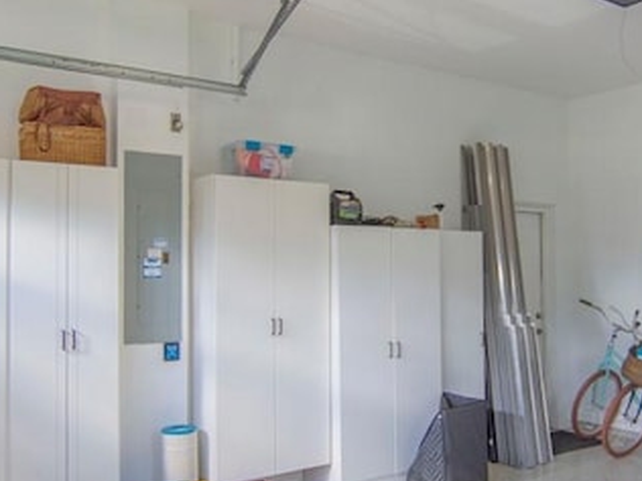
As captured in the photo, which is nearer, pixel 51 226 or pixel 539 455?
pixel 51 226

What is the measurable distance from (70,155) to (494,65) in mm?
3385

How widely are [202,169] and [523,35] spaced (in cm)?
244

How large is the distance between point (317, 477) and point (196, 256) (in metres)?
1.73

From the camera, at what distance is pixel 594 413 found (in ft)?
20.1

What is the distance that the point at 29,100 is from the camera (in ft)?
13.1

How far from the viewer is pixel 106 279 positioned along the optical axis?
402cm

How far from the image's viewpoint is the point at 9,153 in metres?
4.09

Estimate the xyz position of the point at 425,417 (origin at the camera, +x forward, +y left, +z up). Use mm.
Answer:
(4887, -754, -1263)

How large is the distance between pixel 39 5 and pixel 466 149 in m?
3.36

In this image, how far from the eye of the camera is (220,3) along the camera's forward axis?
4.43 meters

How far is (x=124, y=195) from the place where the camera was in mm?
4258

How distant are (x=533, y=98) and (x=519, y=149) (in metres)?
0.54

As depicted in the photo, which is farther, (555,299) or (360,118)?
(555,299)

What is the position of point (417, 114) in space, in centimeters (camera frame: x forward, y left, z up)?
(567, -80, 103)

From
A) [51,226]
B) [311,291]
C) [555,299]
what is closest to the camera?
[51,226]

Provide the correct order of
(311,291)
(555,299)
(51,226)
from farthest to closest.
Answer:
(555,299) → (311,291) → (51,226)

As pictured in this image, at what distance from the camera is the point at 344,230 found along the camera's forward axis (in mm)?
4641

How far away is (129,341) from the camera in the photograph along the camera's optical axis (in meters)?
4.25

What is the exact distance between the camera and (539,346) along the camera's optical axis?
6020mm

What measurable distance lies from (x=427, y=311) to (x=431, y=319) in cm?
7

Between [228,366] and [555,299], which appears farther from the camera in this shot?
[555,299]

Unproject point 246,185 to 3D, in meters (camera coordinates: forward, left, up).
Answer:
(4.42, 0.45, 0.34)
